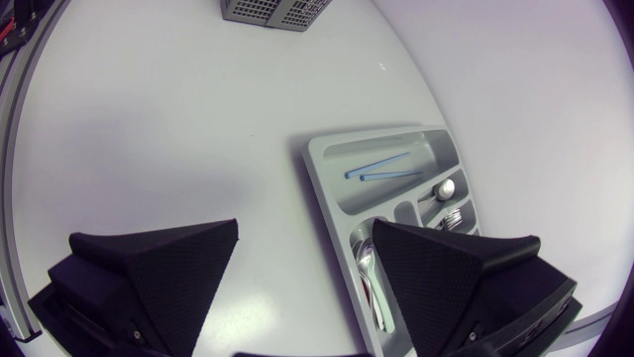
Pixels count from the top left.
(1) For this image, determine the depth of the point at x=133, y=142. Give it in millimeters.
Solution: About 148 mm from the camera.
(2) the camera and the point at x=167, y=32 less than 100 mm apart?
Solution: nope
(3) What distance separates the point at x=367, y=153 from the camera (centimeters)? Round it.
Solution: The depth is 30 cm.
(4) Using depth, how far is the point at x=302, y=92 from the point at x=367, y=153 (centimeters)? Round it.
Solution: The distance is about 12 cm.
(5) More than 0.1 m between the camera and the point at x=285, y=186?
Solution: yep
